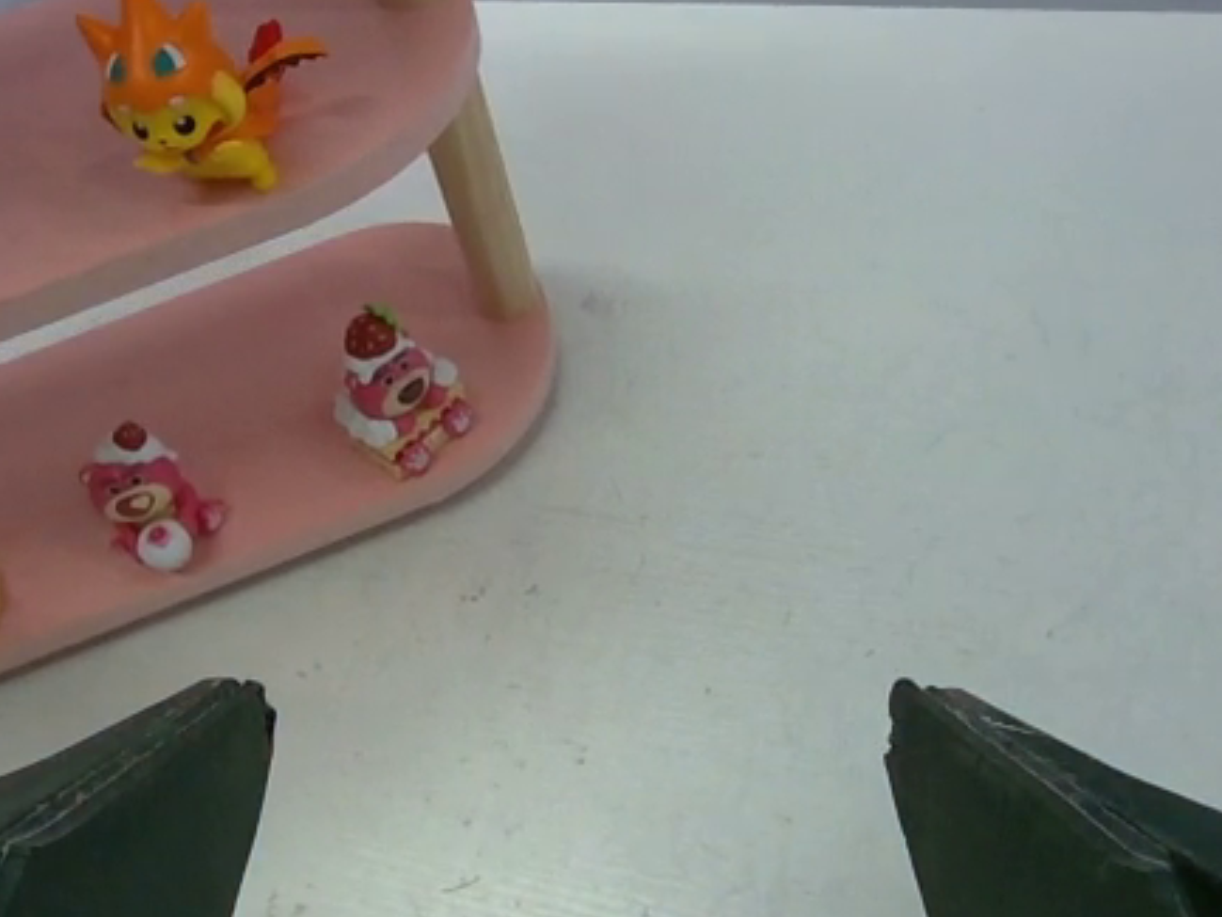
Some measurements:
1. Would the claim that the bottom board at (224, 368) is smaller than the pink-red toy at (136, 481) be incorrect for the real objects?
yes
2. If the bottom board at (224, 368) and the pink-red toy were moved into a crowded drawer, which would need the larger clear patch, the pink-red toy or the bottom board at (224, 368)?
the bottom board
